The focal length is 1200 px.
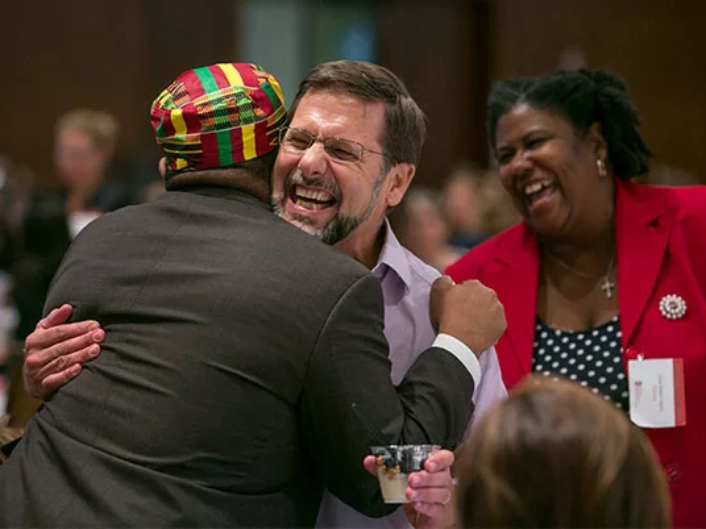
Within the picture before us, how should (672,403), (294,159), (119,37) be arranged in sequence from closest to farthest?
(294,159), (672,403), (119,37)

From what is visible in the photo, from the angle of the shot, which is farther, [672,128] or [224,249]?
[672,128]

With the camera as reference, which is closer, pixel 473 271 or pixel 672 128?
pixel 473 271

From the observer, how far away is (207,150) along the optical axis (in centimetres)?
216

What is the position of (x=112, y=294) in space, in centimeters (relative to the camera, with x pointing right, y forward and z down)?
(-42, 209, 5)

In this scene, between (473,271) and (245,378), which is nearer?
(245,378)

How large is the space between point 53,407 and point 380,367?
582 millimetres

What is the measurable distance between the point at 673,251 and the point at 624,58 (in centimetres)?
1153

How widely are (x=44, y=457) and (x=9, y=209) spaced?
27.4 feet

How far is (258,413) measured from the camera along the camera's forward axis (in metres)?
1.97

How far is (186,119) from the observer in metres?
2.16

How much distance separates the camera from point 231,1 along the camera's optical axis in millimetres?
12761

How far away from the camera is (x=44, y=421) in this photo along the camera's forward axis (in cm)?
210

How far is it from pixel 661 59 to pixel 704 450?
39.4 feet

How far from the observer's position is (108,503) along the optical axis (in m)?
1.92

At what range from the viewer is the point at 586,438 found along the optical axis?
4.75 feet

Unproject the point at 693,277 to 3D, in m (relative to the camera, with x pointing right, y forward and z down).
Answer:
(0.83, 2.94, 0.03)

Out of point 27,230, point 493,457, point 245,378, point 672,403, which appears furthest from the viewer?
point 27,230

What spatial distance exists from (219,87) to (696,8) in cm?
1307

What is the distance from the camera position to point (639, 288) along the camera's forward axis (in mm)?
2991

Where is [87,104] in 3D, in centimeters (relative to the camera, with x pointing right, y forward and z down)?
(-283, 1270, -170)

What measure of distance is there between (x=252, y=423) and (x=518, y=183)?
4.55 feet

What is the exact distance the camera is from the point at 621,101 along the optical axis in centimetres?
314
